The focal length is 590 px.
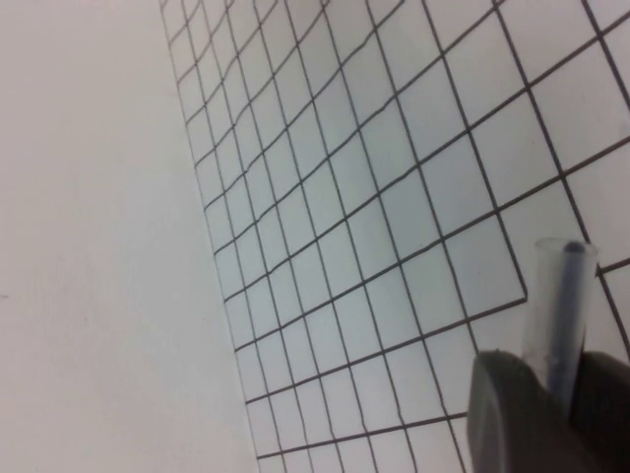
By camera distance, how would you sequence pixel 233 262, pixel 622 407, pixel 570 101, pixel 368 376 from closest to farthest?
pixel 622 407 < pixel 570 101 < pixel 368 376 < pixel 233 262

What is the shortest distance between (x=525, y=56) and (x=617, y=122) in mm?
81

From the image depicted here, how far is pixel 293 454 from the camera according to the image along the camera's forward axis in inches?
23.74

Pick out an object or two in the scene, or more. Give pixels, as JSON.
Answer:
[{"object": "cap", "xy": [562, 297]}]

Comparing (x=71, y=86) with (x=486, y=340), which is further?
(x=71, y=86)

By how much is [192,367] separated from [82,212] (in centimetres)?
19.3

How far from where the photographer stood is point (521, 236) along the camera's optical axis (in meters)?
0.39

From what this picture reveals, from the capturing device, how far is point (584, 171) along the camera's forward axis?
351 millimetres

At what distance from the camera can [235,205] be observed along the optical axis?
689 mm

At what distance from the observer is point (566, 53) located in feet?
1.19

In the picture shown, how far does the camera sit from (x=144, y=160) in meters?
0.67

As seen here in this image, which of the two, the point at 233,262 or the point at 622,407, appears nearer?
the point at 622,407

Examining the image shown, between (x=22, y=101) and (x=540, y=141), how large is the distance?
0.49 m

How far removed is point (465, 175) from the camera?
42.6cm

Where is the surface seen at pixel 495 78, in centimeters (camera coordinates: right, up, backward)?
(12.5, 11.3, -40.6)

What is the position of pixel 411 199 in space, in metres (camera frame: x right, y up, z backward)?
(0.080, 0.036, -0.470)

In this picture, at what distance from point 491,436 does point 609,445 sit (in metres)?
0.02

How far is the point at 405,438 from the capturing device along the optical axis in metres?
0.47
